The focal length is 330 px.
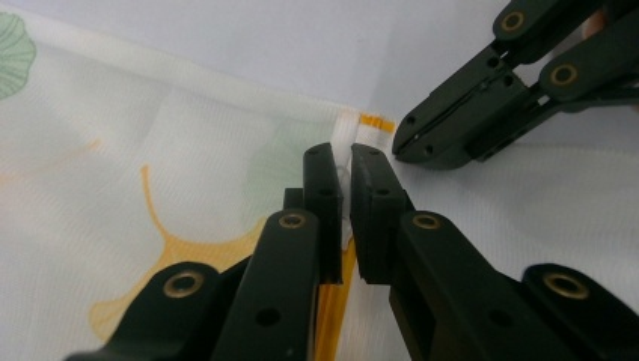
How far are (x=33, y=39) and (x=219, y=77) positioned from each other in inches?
2.91

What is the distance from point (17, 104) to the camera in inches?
4.53

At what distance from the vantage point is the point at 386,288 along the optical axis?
0.089 meters

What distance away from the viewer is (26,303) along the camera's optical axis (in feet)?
0.300

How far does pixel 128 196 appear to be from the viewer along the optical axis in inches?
4.08

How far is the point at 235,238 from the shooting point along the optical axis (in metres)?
0.101

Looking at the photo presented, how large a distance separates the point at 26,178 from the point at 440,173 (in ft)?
0.449

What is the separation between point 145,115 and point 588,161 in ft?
0.515

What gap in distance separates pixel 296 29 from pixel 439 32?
5.9 cm

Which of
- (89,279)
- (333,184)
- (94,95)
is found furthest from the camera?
(94,95)

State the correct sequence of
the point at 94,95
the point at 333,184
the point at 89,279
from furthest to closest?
the point at 94,95, the point at 89,279, the point at 333,184

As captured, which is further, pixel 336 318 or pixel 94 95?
pixel 94 95

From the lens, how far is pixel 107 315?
91 millimetres

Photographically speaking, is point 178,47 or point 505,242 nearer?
point 505,242

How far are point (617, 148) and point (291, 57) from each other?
0.123 m

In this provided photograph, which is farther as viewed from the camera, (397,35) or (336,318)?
(397,35)

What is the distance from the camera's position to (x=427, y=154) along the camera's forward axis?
0.096 m

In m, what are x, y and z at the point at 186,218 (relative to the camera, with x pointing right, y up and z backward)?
(-0.041, -0.012, -0.102)

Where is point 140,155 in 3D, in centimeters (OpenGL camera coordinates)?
(-6.0, 0.8, -10.9)

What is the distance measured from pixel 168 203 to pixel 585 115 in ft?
0.493

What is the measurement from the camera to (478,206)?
0.108 metres

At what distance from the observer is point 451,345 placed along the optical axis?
0.042m

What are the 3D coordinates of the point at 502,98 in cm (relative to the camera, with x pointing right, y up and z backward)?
(4.7, 2.1, -8.2)
